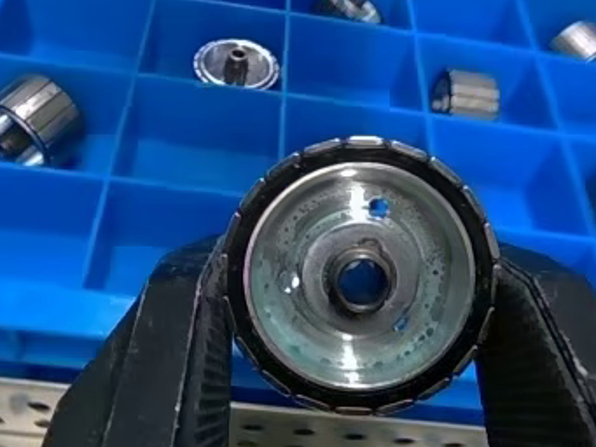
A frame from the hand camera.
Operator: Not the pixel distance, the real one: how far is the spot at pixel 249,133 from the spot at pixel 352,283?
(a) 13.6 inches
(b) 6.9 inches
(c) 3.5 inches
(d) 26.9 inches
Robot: b
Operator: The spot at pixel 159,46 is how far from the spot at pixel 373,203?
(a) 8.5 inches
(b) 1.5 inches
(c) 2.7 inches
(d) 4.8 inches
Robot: a
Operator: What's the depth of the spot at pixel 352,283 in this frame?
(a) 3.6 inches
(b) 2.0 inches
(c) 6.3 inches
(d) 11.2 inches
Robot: a
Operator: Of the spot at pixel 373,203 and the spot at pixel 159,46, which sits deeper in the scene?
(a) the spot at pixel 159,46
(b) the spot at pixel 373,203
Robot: a
